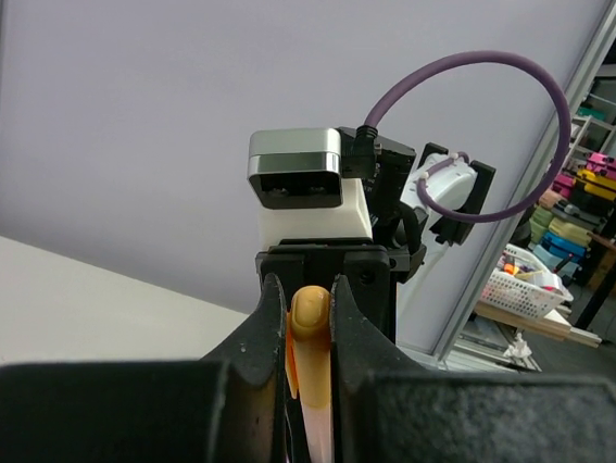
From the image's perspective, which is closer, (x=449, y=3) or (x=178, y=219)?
(x=449, y=3)

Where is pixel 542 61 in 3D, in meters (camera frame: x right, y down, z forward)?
(0.419, -0.304, 0.748)

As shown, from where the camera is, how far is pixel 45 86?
2.637 ft

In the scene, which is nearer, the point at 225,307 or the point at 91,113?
the point at 91,113

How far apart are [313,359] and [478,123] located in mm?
768

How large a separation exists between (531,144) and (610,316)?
4.285 meters

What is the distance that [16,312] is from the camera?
0.668m

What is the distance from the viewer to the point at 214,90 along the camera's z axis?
792 millimetres

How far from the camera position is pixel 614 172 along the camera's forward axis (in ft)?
15.378

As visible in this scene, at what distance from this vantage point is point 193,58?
2.541 ft

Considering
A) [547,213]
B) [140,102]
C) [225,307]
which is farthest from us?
[547,213]

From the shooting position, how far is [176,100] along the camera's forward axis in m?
0.801

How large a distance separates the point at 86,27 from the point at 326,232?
773 millimetres

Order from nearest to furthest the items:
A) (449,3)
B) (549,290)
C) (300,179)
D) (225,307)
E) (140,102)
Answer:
(300,179), (449,3), (140,102), (225,307), (549,290)

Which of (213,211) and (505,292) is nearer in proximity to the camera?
(213,211)

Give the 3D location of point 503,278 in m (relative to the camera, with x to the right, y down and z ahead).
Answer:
(0.489, 0.118, 1.055)

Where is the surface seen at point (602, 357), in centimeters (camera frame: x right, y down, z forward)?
(242.2, 103.4, 343.3)

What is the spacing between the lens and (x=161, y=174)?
0.851 metres

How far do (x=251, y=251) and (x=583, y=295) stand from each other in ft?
14.359

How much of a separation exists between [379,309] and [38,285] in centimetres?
74.0

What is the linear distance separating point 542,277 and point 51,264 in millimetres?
1131

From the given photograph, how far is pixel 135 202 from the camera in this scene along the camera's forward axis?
34.42 inches

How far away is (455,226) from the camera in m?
0.555
